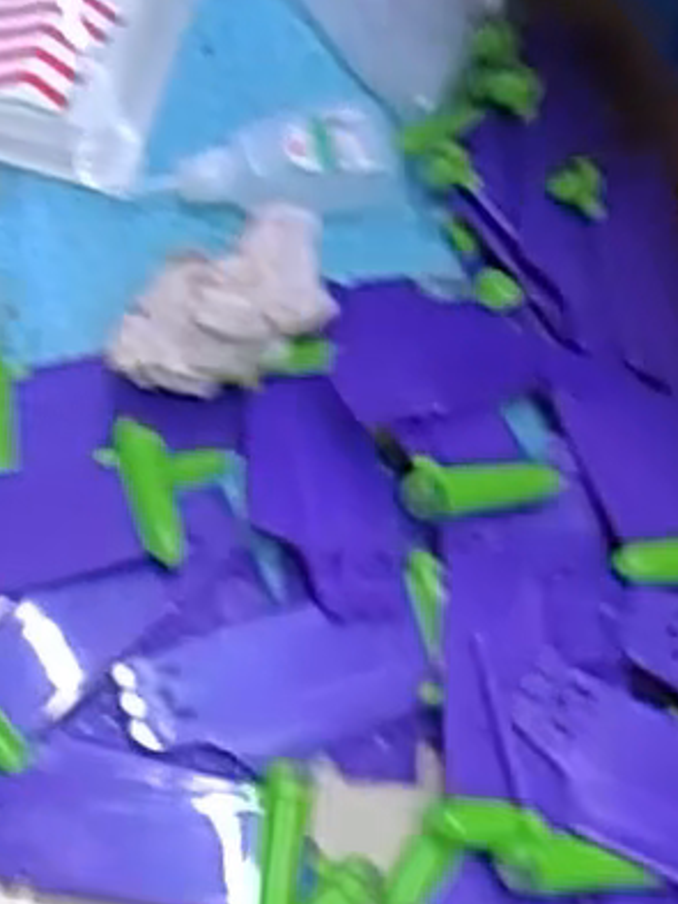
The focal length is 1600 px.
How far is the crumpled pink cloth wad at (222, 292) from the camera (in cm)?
45.0
